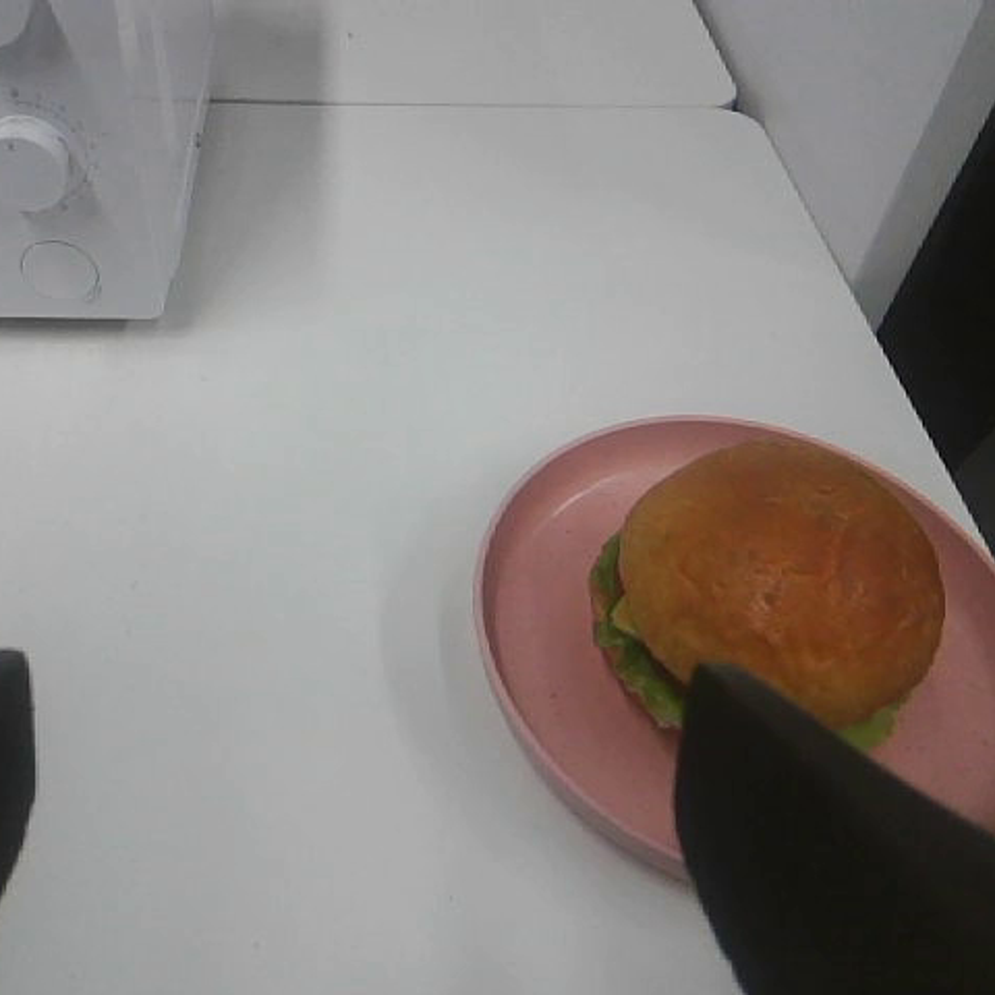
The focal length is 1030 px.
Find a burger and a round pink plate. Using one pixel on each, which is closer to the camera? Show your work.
Burger: at (782, 571), depth ≈ 31.3 cm
Round pink plate: at (531, 602), depth ≈ 41.5 cm
Depths: 31.3 < 41.5
Closer to the camera: burger
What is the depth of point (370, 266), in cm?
56.3
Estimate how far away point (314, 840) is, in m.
0.35
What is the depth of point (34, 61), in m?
0.41
